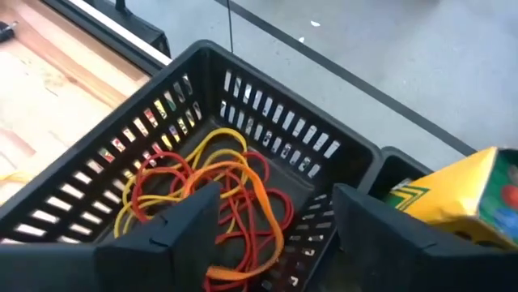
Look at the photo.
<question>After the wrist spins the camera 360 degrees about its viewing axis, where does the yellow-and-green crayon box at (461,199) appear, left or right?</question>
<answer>right</answer>
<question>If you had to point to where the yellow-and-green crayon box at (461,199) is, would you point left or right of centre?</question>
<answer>right</answer>
